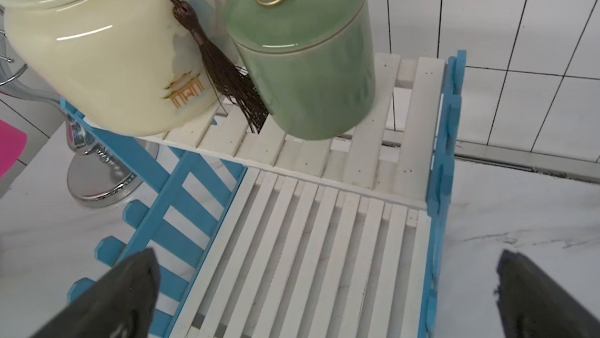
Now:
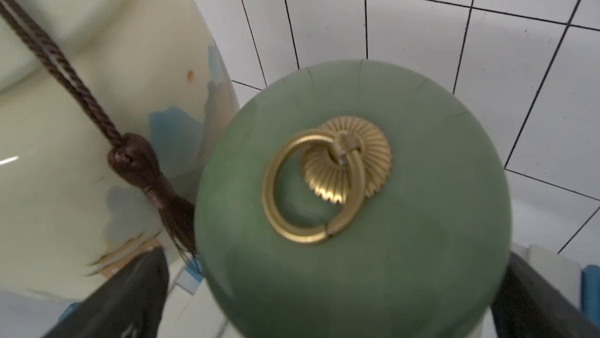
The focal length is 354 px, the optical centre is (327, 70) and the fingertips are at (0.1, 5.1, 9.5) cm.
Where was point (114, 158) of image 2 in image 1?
[176, 11]
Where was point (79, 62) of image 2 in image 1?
out of view
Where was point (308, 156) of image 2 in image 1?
out of view
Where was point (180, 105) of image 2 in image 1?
out of view
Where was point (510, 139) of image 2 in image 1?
[434, 34]
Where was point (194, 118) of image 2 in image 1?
[210, 5]
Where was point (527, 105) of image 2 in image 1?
[438, 4]
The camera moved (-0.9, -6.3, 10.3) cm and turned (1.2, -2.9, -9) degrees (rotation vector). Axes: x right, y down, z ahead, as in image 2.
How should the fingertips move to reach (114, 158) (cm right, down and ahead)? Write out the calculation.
Same point in image 1: (176, 11)
Lens distortion: small
Without the rotation = (176, 11) rotated by (-1.2, 2.9, 9) degrees = (207, -1)
Parallax in y = -1 − 158 = -159 px
Pixels from centre = -1 − 70 = -71 px
Depth = (focal length × move down − pixels from centre × move ahead) / parallax = (354 × (-6.3) − (-71) × 10.3) / (-159) = (-2230.2 − (-731.3)) / (-159) = -1498.9 / (-159) = 9.4 cm
Right of the camera = (x − centre x) × depth / focal length = (114 − 327) × 9.4 / 354 = -5.7 cm
Down from the camera = (y − centre y) × depth / focal length = (158 − 70) × 9.4 / 354 = 2.3 cm
From the fingertips = (right, down, depth) − fingertips = (-5.7, 2.3, 9.4) − (0.1, 5.1, 9.5) = (-5.8, -2.8, -0.1) cm
If I closed now, would that point be between the fingertips? no
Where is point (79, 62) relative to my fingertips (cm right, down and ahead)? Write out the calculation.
Same point in image 1: out of view, so can't triangulate
Estimated depth ≈ 10.0 cm
Right of the camera = (x − centre x) × depth / focal length = (79 − 327) × 10.0 / 354 = -7.0 cm
Down from the camera = (y − centre y) × depth / focal length = (62 − 70) × 10.0 / 354 = -0.2 cm
From the fingertips = (right, down, depth) − fingertips = (-7.0, -0.2, 10.0) − (0.1, 5.1, 9.5) = (-7.1, -5.3, 0.5) cm
If I closed now, would that point be between the fingertips? no
